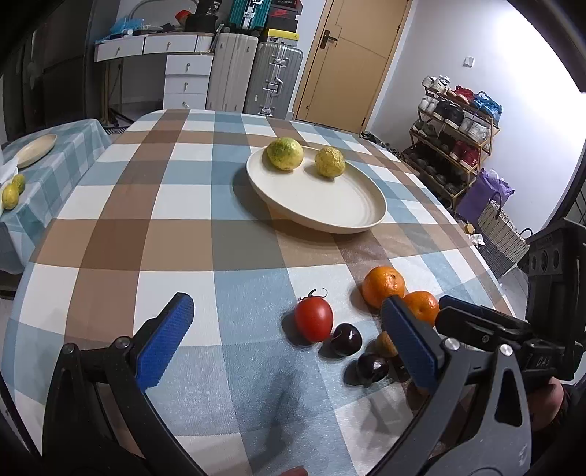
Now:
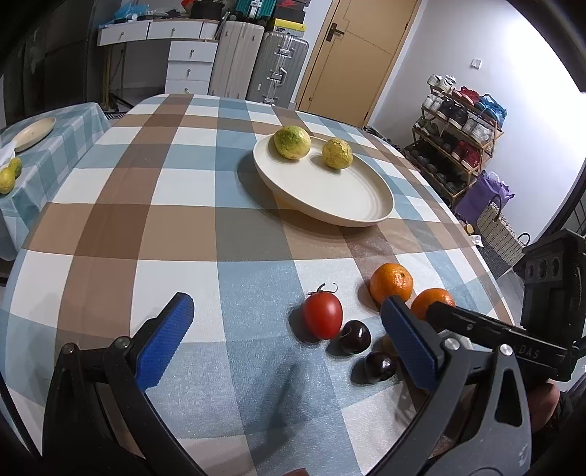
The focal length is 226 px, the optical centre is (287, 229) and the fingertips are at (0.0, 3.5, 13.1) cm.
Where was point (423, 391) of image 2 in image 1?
[419, 392]
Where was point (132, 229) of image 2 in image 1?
[134, 243]
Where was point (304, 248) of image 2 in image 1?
[297, 256]
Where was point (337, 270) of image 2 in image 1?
[329, 275]
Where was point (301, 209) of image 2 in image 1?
[294, 219]
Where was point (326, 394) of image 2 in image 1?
[319, 395]
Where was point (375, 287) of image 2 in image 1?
[367, 291]
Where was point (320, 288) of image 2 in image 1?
[311, 294]
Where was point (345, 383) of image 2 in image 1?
[338, 385]
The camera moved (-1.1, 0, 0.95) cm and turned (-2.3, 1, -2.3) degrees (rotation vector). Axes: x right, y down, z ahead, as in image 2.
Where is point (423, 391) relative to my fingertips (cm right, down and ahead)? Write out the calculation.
Match in image 1: (419, 392)
Lens distortion: too large to triangulate
Estimated depth ≈ 13.1 cm
Right of the camera ≈ 11.9 cm
Down from the camera ≈ 14.2 cm
Offset = (right, down, depth) - fingertips = (11.9, 14.2, 13.1) - (0.0, 3.5, 13.1) = (11.9, 10.7, 0.0) cm
If I closed now, would that point be between the fingertips? no
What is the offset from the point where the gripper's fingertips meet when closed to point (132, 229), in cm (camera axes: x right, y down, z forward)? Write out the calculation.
Match in image 1: (134, 243)
Lens distortion: too large to triangulate
Estimated depth ≈ 16.4 cm
Right of the camera ≈ -13.6 cm
Down from the camera ≈ 0.0 cm
Offset = (right, down, depth) - fingertips = (-13.6, 0.0, 16.4) - (0.0, 3.5, 13.1) = (-13.6, -3.5, 3.3) cm
If I closed now, would that point be between the fingertips? no
